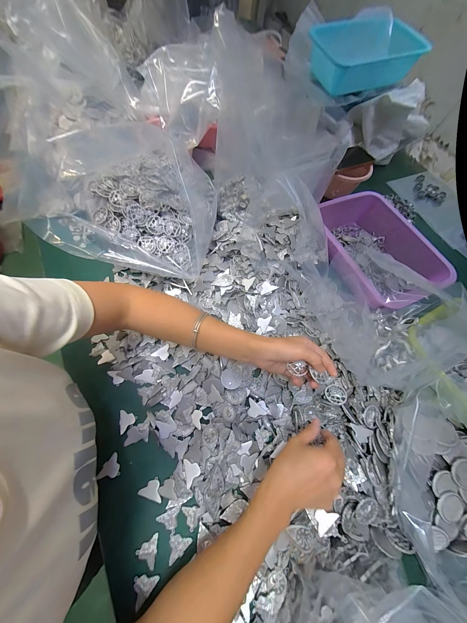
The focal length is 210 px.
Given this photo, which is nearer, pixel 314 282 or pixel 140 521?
pixel 140 521

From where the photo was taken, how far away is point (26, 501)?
0.546ft

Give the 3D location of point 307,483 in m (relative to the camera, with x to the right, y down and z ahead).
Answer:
(0.087, 0.202, 0.248)

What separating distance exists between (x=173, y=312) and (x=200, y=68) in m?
0.62

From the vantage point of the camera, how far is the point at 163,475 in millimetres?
326

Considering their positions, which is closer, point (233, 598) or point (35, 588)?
point (35, 588)

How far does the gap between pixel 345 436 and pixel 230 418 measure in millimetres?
184

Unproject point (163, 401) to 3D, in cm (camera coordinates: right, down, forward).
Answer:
(-12.2, 15.8, 36.7)

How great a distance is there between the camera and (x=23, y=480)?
16.9 centimetres

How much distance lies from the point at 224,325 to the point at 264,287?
0.14 m

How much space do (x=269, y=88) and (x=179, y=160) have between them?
0.24m

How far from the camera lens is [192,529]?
11.91 inches

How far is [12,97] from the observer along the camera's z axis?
43.9 centimetres

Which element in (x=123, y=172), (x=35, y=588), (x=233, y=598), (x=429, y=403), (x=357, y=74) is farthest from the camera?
(x=357, y=74)

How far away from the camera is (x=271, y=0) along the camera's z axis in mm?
1547

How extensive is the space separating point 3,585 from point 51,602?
0.156ft

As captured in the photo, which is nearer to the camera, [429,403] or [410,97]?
[429,403]

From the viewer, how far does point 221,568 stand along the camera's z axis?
22.9 centimetres

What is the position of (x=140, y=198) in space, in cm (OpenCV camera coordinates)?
(-17.2, -20.9, 39.0)

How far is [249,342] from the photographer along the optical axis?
30.6 cm

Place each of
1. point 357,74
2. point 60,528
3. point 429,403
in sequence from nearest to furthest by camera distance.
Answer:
point 60,528, point 429,403, point 357,74

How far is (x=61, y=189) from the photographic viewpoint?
1.579ft

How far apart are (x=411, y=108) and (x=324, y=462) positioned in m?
0.82
